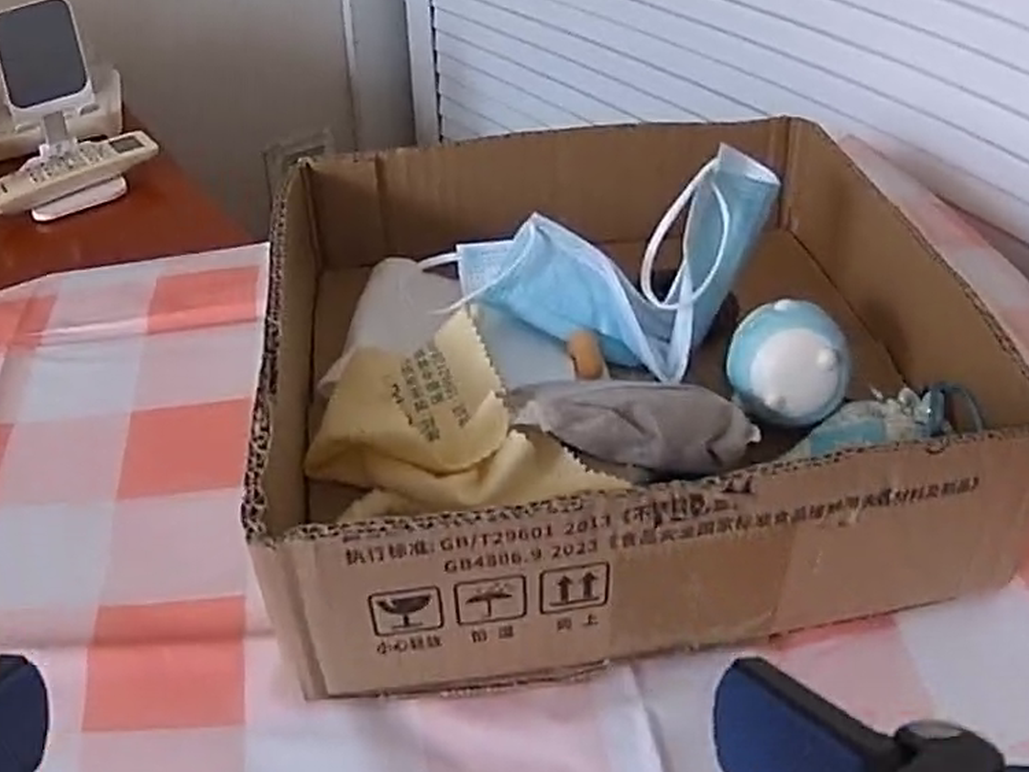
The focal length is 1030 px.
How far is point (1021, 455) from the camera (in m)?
0.266
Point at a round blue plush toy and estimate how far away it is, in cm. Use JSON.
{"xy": [785, 353], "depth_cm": 34.1}
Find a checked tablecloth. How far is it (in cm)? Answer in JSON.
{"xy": [147, 462], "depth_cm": 41.8}
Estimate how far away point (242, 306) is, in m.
0.501
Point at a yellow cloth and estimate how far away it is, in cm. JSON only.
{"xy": [421, 421], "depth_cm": 37.2}
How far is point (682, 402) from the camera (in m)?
0.330
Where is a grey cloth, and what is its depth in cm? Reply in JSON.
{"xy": [627, 424], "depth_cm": 32.8}
